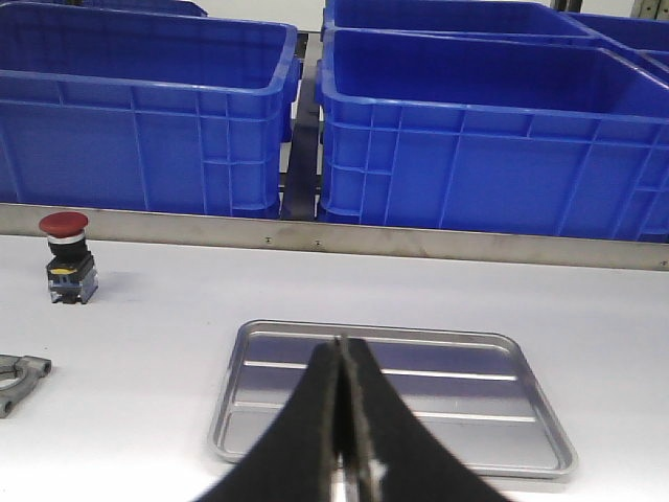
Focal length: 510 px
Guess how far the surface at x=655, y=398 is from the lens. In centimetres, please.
40.6 centimetres
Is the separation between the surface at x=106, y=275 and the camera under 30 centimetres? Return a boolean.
false
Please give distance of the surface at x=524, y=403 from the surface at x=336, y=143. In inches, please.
12.0 inches
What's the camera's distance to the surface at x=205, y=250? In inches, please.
22.7 inches
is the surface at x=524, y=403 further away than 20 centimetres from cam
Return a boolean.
true
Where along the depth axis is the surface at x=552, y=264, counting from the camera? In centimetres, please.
60.4 centimetres
